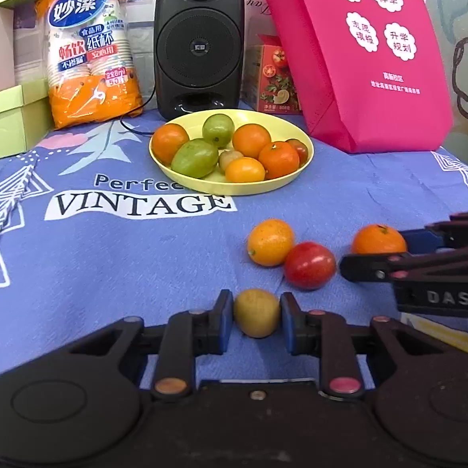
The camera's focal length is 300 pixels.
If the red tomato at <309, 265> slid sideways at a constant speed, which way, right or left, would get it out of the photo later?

Left

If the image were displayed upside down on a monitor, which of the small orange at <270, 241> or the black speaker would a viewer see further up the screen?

The small orange

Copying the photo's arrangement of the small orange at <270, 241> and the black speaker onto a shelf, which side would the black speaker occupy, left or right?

Left

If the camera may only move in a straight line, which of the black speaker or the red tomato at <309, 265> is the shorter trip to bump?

The red tomato

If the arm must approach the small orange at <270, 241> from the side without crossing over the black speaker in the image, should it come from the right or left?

Right

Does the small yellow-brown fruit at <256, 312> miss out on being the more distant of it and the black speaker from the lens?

Yes

